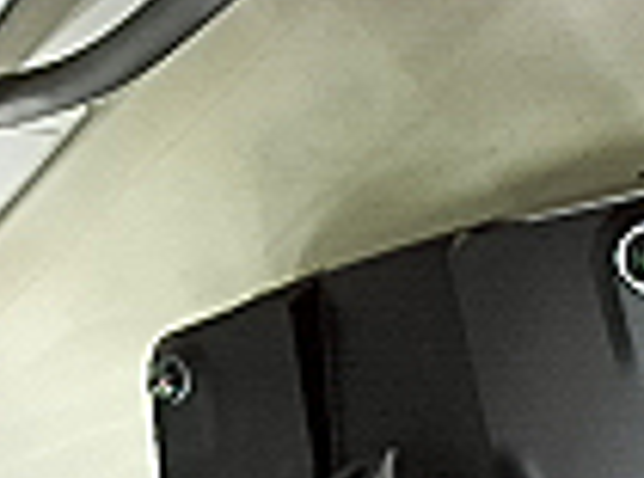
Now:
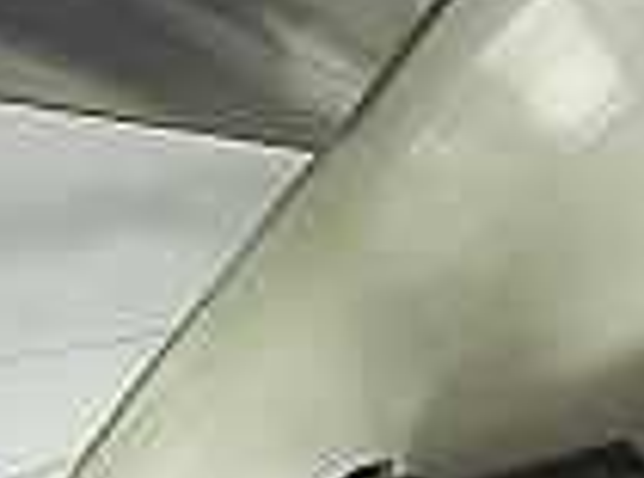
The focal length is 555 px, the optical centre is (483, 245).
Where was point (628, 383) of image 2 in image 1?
[509, 202]
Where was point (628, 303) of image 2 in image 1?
[519, 129]
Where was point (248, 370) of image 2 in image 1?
[139, 187]
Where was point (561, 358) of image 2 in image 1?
[452, 179]
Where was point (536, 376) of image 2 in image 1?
[427, 195]
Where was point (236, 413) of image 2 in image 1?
[122, 231]
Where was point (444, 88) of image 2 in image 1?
out of view
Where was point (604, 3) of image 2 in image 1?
out of view
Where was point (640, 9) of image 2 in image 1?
out of view
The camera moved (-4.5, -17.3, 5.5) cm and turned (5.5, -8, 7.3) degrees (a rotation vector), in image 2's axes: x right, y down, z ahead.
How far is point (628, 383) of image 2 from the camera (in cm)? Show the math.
In image 1: (509, 202)
Lens distortion: small
Corrected for the turn = (509, 202) rotated by (-5.5, 8, -7.3) degrees = (585, 247)
Disparity in y = 247 − 383 = -136 px
Pixels from centre = 247 − 245 = 2 px
Depth = (focal length × move down − pixels from centre × move ahead) / disparity = (555 × (-17.3) − 2 × 5.5) / (-136) = (-9601.5 − 11) / (-136) = -9612.5 / (-136) = 70.7 cm
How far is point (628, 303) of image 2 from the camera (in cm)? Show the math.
In image 1: (519, 129)
Lens distortion: small
Corrected for the turn = (519, 129) rotated by (-5.5, 8, -7.3) degrees = (585, 174)
Disparity in y = 174 − 303 = -129 px
Pixels from centre = 174 − 245 = -71 px
Depth = (focal length × move down − pixels from centre × move ahead) / disparity = (555 × (-17.3) − (-71) × 5.5) / (-129) = (-9601.5 − (-390.5)) / (-129) = -9211 / (-129) = 71.4 cm
